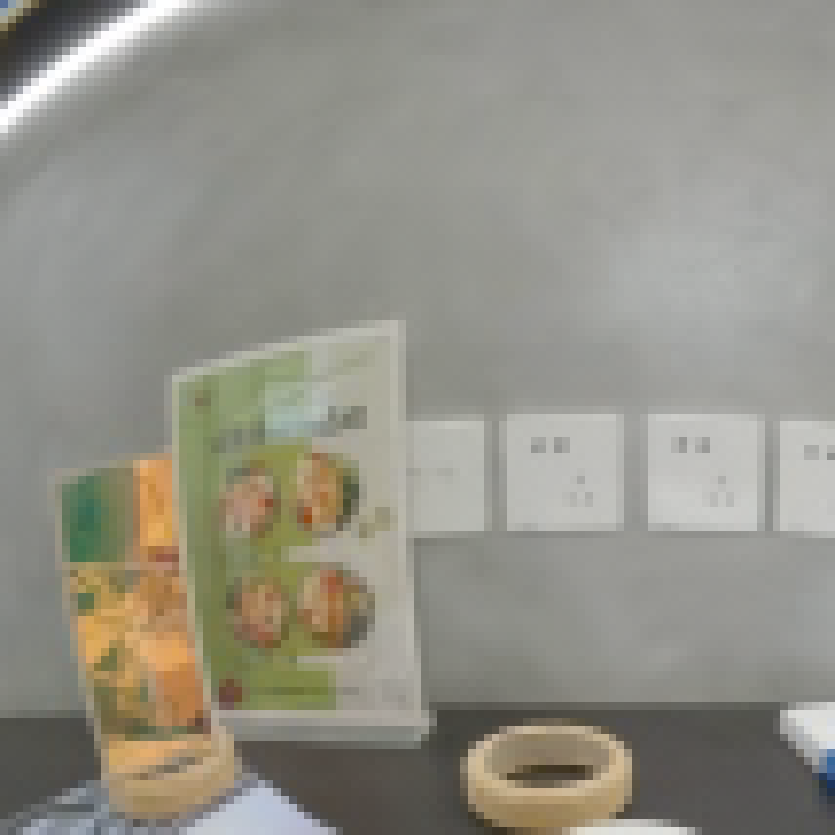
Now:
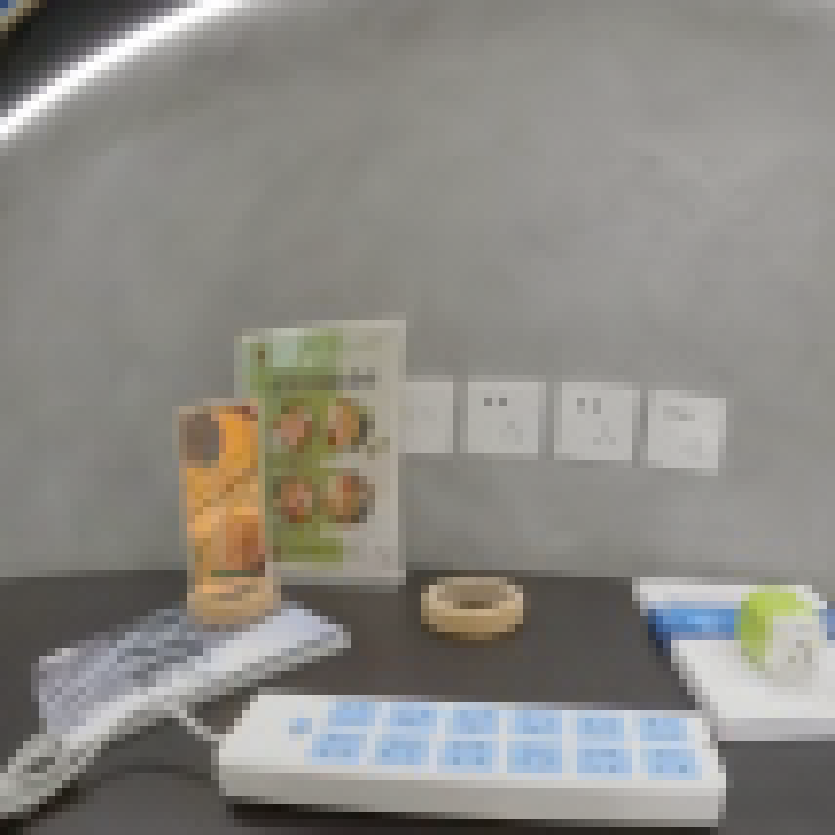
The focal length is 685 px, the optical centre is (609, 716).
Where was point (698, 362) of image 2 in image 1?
out of view
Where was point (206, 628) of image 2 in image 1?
[129, 823]
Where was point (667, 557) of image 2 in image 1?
[816, 669]
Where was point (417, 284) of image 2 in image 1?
[421, 284]
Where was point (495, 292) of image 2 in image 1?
[537, 286]
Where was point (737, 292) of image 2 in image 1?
out of view
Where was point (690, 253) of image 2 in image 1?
[809, 226]
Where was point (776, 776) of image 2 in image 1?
out of view
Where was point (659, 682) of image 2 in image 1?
out of view
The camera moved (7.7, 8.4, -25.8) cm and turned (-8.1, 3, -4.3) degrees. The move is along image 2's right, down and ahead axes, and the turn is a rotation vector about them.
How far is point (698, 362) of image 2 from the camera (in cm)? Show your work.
Match in image 1: out of view, so can't triangulate
Depth ~ 68.8 cm
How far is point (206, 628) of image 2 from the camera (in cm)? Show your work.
Match in image 1: (129, 823)
Lens distortion: too large to triangulate
Depth ~ 59.7 cm
